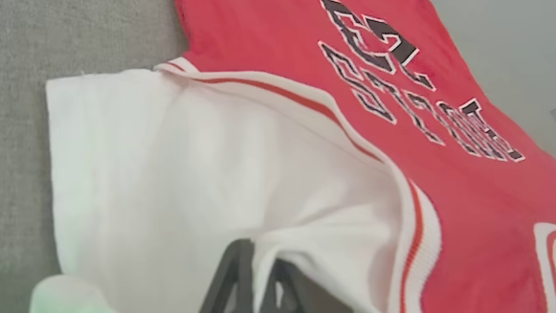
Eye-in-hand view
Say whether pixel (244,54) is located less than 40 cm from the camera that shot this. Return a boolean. true
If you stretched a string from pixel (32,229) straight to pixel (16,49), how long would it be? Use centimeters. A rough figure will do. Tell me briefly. The distance separating pixel (32,229) and pixel (16,49) is roughly 7 cm.
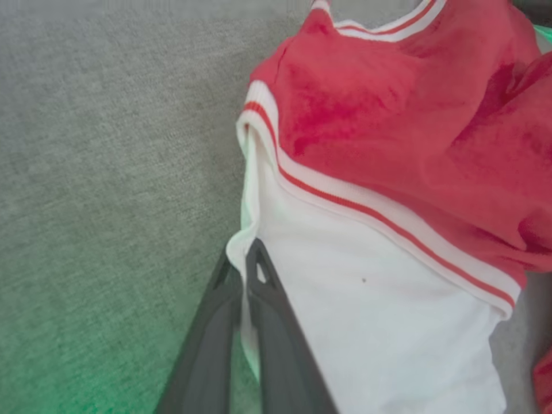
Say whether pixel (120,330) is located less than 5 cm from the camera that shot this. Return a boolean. false
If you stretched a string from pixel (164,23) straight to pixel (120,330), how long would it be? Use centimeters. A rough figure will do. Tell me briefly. The distance separating pixel (164,23) and pixel (120,330) is roughly 14 cm.
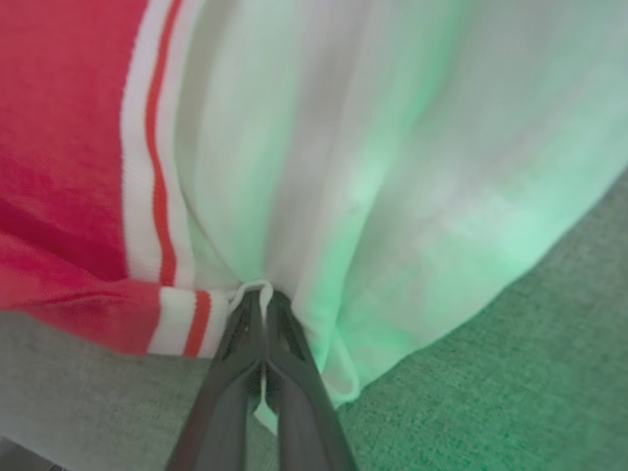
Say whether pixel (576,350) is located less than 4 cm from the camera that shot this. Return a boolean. false
